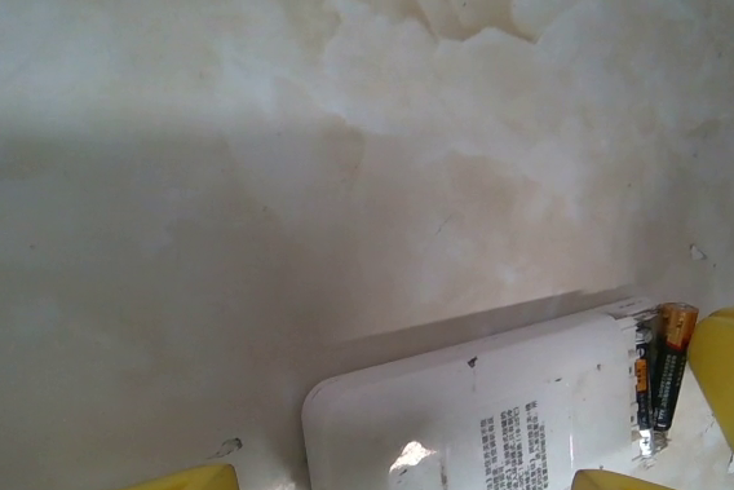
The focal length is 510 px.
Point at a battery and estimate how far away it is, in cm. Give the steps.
Position in the image: (677, 314)
Opposite edges: (653, 427), (681, 303)
Span in the image = √((681 - 653)² + (427 - 303)²) = 127 px
Actual span ≈ 4.0 cm
Depth = focal length · actual span / span in the image = 510 · 4.0 / 127 = 16.1 cm
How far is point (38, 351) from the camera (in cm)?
9.0
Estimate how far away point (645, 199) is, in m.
0.175
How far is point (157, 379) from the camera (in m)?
0.100
